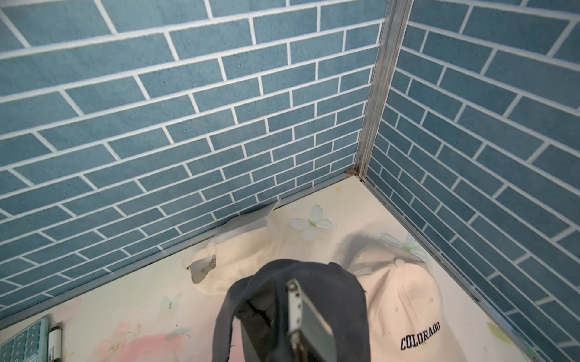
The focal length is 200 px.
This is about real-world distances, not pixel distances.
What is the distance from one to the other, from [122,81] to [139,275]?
1.406ft

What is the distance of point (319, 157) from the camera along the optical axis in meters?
0.598

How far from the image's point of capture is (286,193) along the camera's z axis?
2.110ft

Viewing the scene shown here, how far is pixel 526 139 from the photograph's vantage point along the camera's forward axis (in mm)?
327

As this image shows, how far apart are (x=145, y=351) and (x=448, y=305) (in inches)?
25.10

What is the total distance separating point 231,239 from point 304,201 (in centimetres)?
29.2

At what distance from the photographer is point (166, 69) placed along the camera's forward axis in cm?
32.6

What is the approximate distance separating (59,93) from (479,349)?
2.645 ft

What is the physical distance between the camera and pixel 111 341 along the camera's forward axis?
0.424 meters

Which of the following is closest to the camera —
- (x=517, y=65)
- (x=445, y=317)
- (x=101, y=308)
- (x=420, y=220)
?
(x=517, y=65)

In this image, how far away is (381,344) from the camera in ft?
1.237

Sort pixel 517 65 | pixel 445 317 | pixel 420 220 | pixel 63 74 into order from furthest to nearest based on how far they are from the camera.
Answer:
pixel 420 220, pixel 445 317, pixel 517 65, pixel 63 74

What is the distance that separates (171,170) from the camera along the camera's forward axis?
0.431 m

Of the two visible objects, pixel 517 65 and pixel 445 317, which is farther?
pixel 445 317

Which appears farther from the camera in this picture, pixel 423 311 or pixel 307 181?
pixel 307 181

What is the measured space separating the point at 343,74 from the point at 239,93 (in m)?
0.234

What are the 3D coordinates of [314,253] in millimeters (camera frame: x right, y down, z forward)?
(56, 158, 525)

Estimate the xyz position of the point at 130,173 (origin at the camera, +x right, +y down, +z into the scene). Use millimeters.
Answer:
(-316, -26, 396)

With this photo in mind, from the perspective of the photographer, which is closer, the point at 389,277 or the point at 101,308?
the point at 389,277

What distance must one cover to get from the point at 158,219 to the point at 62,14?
366 millimetres

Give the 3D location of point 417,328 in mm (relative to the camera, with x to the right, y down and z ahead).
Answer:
(215, 227, 351)

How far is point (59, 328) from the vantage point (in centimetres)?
43.1

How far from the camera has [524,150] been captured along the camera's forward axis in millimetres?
334
